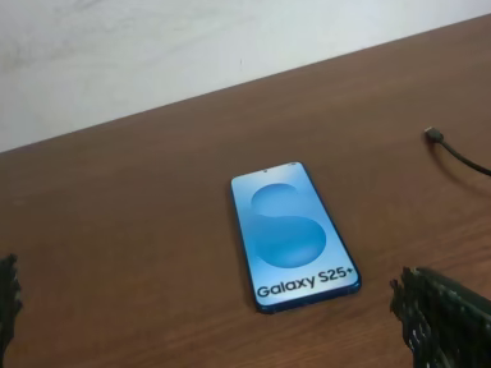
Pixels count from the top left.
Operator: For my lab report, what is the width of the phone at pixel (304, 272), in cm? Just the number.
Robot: 7.2
